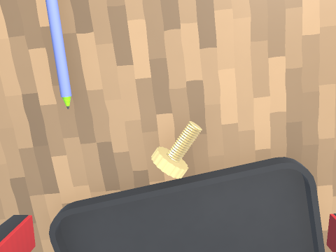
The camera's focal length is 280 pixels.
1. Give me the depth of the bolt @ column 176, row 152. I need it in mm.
That's 281mm.
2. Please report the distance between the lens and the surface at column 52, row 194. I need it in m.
I'd say 0.325m.
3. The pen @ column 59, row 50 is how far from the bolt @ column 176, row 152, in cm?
Best guess: 15.0cm.
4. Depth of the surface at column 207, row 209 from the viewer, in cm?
31.9cm, roughly.
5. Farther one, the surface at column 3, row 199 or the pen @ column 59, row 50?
The farther one is the surface at column 3, row 199.
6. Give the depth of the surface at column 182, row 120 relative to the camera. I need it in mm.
About 299mm.
